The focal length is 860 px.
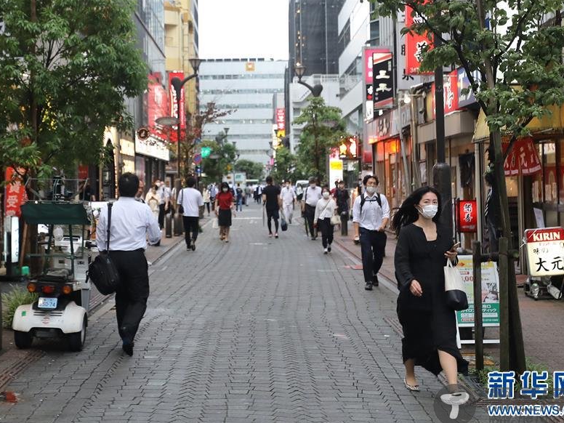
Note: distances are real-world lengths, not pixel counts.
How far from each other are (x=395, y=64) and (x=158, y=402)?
26375 mm

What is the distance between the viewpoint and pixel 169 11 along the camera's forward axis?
7246 cm

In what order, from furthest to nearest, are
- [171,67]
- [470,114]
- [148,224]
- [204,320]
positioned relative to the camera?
[171,67] → [470,114] → [204,320] → [148,224]

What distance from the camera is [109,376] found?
26.0ft

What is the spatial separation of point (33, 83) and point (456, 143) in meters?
13.8

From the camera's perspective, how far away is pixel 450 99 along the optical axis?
2065 cm

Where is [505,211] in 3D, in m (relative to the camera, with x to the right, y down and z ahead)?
(1.92, 0.00, 7.44)

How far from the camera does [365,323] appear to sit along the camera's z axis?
1095 centimetres

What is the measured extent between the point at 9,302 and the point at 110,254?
6.92 ft

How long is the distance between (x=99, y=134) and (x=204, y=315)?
145 inches

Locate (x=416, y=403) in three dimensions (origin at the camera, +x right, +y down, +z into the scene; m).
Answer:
(1.07, 1.53, 6.91)

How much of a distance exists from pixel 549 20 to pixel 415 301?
871 centimetres

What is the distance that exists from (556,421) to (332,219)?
52.7 ft

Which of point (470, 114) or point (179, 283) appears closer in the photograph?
point (179, 283)

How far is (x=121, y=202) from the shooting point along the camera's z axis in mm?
9198

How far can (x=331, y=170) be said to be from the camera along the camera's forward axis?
50.5 metres

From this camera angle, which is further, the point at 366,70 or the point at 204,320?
the point at 366,70

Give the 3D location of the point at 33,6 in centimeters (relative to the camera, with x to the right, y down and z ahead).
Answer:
(-371, -306, 1290)

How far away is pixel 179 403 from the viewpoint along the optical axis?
681 centimetres

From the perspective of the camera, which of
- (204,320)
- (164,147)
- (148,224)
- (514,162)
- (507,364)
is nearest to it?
(507,364)

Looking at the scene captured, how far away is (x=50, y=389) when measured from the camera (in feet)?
24.4

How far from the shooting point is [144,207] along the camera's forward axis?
9.24 m

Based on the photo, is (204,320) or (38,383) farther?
(204,320)
